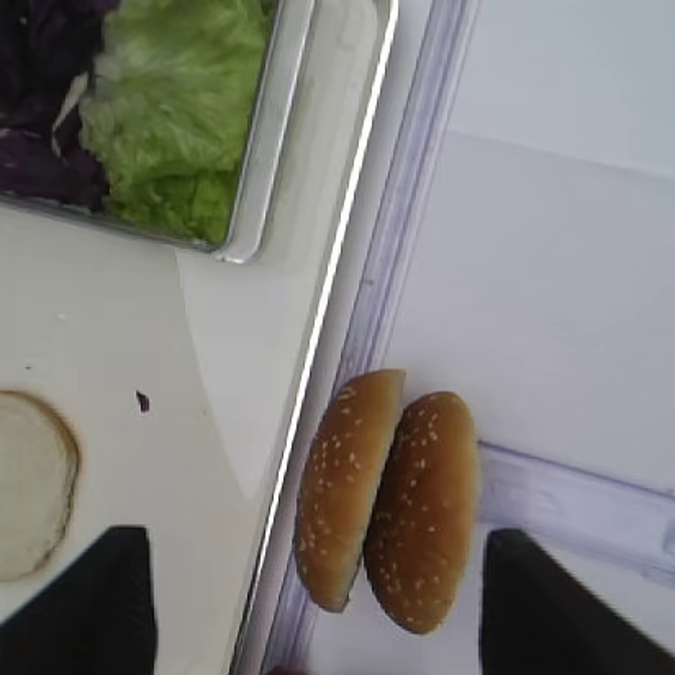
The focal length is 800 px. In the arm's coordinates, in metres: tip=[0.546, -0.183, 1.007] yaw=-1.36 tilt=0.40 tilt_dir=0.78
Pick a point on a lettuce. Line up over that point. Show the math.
Lettuce: at (167, 107)
Going straight down, the gripper lands at: (418, 442)
Offset right in the image ≈ -0.109 m
Offset up in the image ≈ 0.131 m
Image right, in the arm's axes = (cos(yaw), sin(yaw)) = (cos(-1.36), sin(-1.36)) = (0.209, -0.978)
Image up, in the arm's axes = (-sin(yaw), cos(yaw)) = (0.978, 0.209)
Move = offset right · image right + offset up · image up = -0.109 · (0.209, -0.978) + 0.131 · (0.978, 0.209) = (0.105, 0.134) m
New position = tip + move = (0.546, -0.183) + (0.105, 0.134) = (0.651, -0.049) m
Length of the move = √(0.105² + 0.134²) = 0.170 m
Lined up already (within 0.02 m)? 0.170 ≥ 0.02, so no
